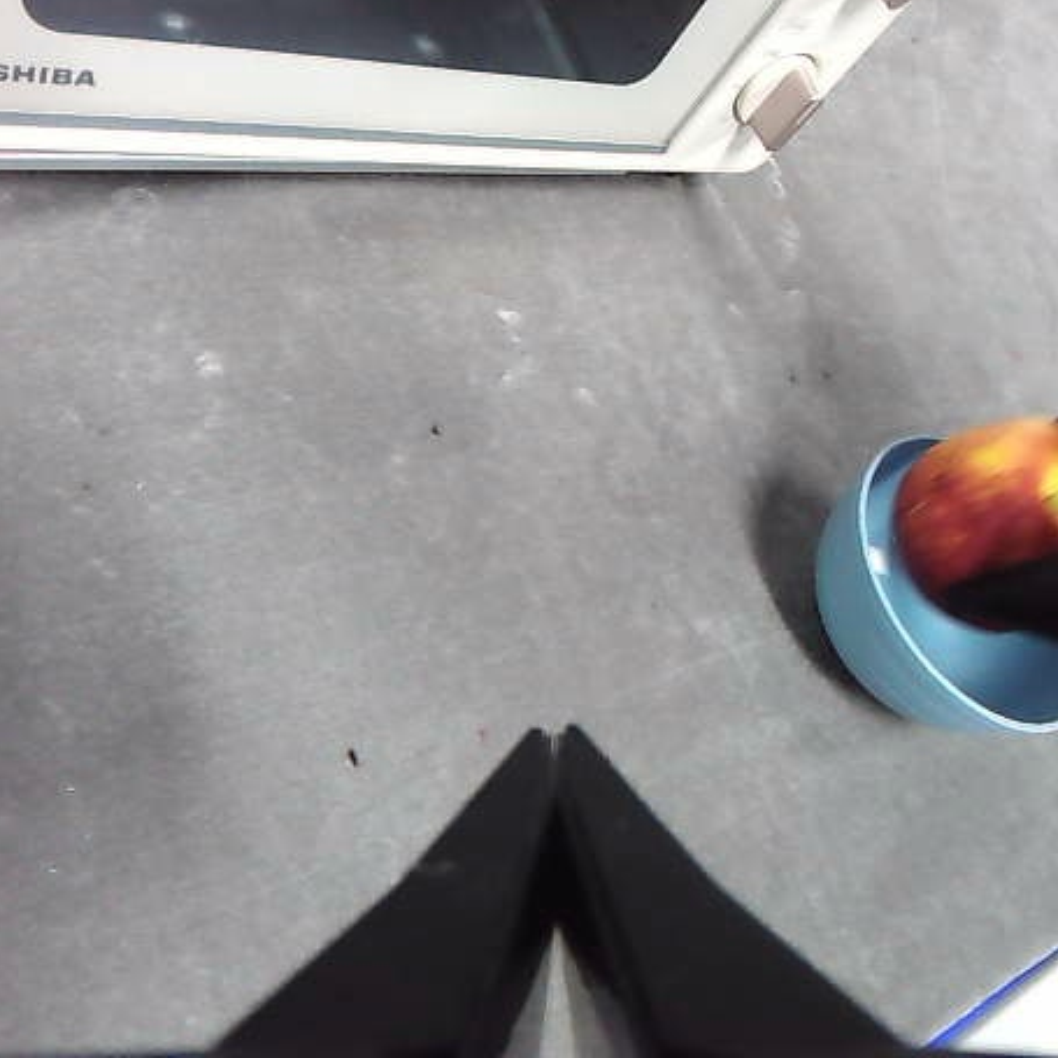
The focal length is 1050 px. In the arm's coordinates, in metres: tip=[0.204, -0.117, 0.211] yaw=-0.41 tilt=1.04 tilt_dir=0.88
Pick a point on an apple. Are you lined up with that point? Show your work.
Apple: at (1008, 494)
Where the gripper would land, going straight down: (226, 1025)
Gap right in the picture ≈ 0.201 m
Gap up in the picture ≈ 0.154 m
Picture right, in the arm's axes = (cos(yaw), sin(yaw)) = (cos(-0.41), sin(-0.41)) = (0.917, -0.399)
Picture up, in the arm's axes = (-sin(yaw), cos(yaw)) = (0.399, 0.917)
Move = gap right × picture right + gap up × picture up = 0.201 × (0.917, -0.399) + 0.154 × (0.399, 0.917) = (0.246, 0.061) m
Target = tip + move = (0.204, -0.117) + (0.246, 0.061) = (0.450, -0.056) m
Distance to move = √(0.246² + 0.061²) = 0.253 m
Lined up (within 0.02 m)? 0.253 ≥ 0.02, so no
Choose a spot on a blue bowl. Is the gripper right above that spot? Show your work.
Blue bowl: at (928, 687)
Where the gripper would land, going straight down: (226, 1025)
Gap right in the picture ≈ 0.212 m
Gap up in the picture ≈ 0.114 m
Picture right, in the arm's axes = (cos(yaw), sin(yaw)) = (cos(-0.41), sin(-0.41)) = (0.917, -0.399)
Picture up, in the arm's axes = (-sin(yaw), cos(yaw)) = (0.399, 0.917)
Move = gap right × picture right + gap up × picture up = 0.212 × (0.917, -0.399) + 0.114 × (0.399, 0.917) = (0.240, 0.020) m
Target = tip + move = (0.204, -0.117) + (0.240, 0.020) = (0.444, -0.097) m
Distance to move = √(0.240² + 0.020²) = 0.241 m
Lined up (within 0.02 m)? 0.241 ≥ 0.02, so no
